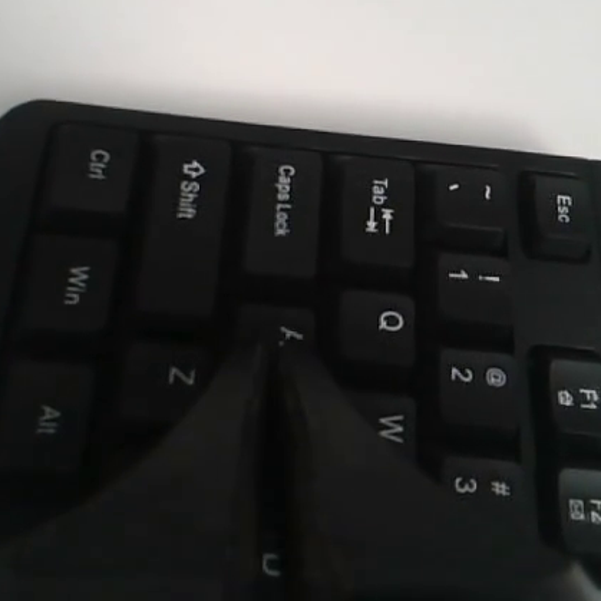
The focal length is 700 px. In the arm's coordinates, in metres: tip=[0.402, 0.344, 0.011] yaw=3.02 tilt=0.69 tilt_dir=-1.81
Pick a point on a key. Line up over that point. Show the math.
Key: pixel (293, 327)
Spot straight below the gripper: (254, 436)
Error right in the image ~ 0.005 m
Error up in the image ~ 0.019 m
Image right, in the arm's axes = (cos(yaw), sin(yaw)) = (cos(3.02), sin(3.02)) = (-0.993, 0.121)
Image up, in the arm's axes = (-sin(yaw), cos(yaw)) = (-0.121, -0.993)
Move = error right * image right + error up * image up = 0.005 * (-0.993, 0.121) + 0.019 * (-0.121, -0.993) = (-0.007, -0.018) m
Target = tip + move = (0.402, 0.344) + (-0.007, -0.018) = (0.395, 0.326) m
Distance to move = sqrt((-0.007)**2 + (-0.018)**2) = 0.019 m
Lined up before moving (within 0.02 m)? 0.019 < 0.02, so yes
